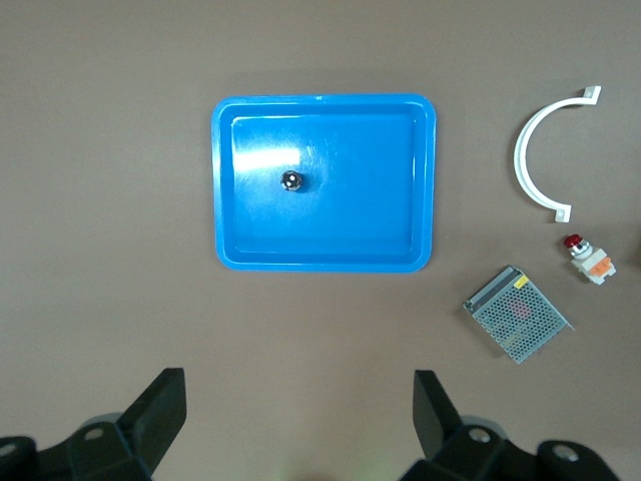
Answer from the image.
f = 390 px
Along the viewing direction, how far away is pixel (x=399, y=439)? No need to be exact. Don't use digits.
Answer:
Twenty-six inches
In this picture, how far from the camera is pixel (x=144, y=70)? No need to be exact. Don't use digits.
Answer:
Twenty-four inches
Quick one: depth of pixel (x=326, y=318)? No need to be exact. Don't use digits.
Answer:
Twenty-five inches
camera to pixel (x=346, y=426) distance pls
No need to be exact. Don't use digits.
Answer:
Twenty-six inches
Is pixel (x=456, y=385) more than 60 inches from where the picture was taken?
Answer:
Nope
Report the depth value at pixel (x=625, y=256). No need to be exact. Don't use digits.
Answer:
Twenty-four inches
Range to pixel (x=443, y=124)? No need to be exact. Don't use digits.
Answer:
Twenty-three inches
